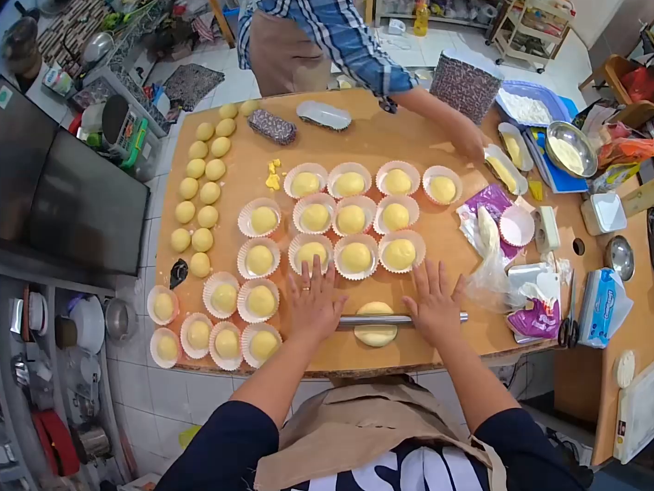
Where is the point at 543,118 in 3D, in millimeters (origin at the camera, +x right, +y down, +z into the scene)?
(604, -380, 579)

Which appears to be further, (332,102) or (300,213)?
(332,102)

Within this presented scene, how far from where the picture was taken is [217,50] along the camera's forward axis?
72.77 inches

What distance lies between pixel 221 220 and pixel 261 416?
471 mm

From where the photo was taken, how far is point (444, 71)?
1.706ft

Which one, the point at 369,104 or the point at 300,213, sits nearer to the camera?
the point at 300,213

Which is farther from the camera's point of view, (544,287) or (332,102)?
(332,102)

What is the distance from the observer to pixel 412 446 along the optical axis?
226mm

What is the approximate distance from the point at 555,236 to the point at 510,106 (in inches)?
16.27

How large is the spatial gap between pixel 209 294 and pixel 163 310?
0.146 m

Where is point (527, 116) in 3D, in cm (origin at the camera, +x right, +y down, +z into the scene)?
(56.6, -39.1, 61.2)

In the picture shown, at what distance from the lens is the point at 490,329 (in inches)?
20.11

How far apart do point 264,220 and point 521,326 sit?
586 mm

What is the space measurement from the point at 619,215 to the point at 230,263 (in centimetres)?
104.1

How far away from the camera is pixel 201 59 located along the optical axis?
1949 millimetres

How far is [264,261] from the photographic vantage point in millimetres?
593

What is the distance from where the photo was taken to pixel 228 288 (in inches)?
22.51

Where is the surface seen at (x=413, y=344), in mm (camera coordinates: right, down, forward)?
(173, 201, 535)

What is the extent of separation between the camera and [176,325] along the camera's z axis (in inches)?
22.36

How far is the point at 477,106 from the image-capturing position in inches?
21.56

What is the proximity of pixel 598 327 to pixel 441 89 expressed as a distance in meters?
0.686
